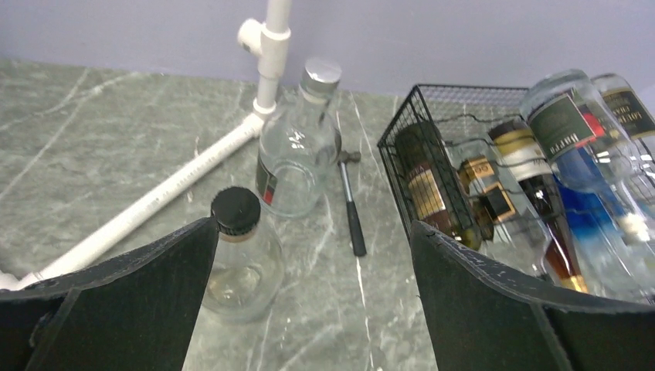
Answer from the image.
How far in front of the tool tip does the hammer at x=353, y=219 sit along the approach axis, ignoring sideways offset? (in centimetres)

18.6

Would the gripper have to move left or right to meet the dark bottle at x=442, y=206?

right

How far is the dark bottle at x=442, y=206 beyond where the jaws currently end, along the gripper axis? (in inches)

7.2

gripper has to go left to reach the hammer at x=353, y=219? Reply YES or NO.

NO

